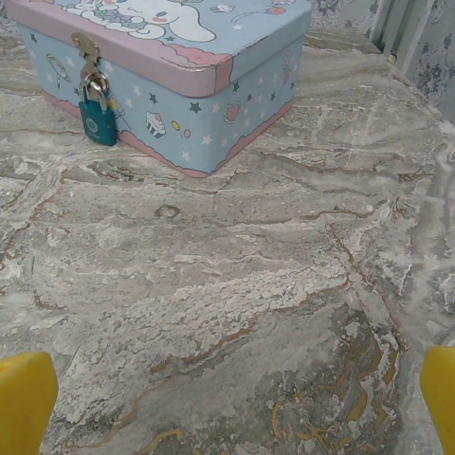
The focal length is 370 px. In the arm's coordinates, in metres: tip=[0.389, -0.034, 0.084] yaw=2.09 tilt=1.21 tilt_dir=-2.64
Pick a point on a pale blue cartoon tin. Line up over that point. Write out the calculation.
Pale blue cartoon tin: at (216, 105)
Where the gripper would land: (231, 437)
Offset right in the image ≈ -0.012 m
Offset up in the image ≈ 0.154 m
Image right, in the arm's axes = (cos(yaw), sin(yaw)) = (cos(2.09), sin(2.09)) = (-0.496, 0.868)
Image up, in the arm's axes = (-sin(yaw), cos(yaw)) = (-0.868, -0.496)
Move = offset right × image right + offset up × image up = -0.012 × (-0.496, 0.868) + 0.154 × (-0.868, -0.496) = (-0.128, -0.087) m
Target = tip + move = (0.389, -0.034) + (-0.128, -0.087) = (0.261, -0.121) m
Distance to move = √((-0.128)² + (-0.087)²) = 0.155 m
Lined up already (within 0.02 m)? 0.155 ≥ 0.02, so no
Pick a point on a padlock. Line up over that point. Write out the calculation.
Padlock: at (99, 118)
Where the gripper would land: (231, 437)
Offset right in the image ≈ -0.089 m
Offset up in the image ≈ 0.180 m
Image right, in the arm's axes = (cos(yaw), sin(yaw)) = (cos(2.09), sin(2.09)) = (-0.496, 0.868)
Image up, in the arm's axes = (-sin(yaw), cos(yaw)) = (-0.868, -0.496)
Move = offset right × image right + offset up × image up = -0.089 × (-0.496, 0.868) + 0.180 × (-0.868, -0.496) = (-0.112, -0.167) m
Target = tip + move = (0.389, -0.034) + (-0.112, -0.167) = (0.277, -0.201) m
Distance to move = √((-0.112)² + (-0.167)²) = 0.201 m
Lined up already (within 0.02 m)? 0.201 ≥ 0.02, so no
